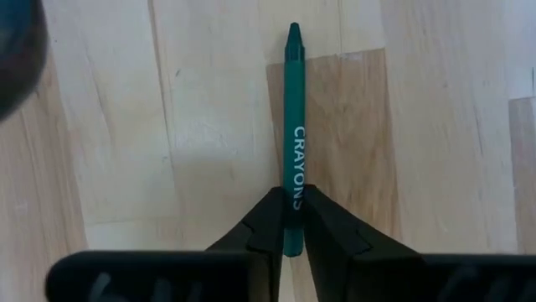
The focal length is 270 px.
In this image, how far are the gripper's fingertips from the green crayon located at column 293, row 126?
The fingertips are 39 mm from the green crayon located at column 293, row 126.
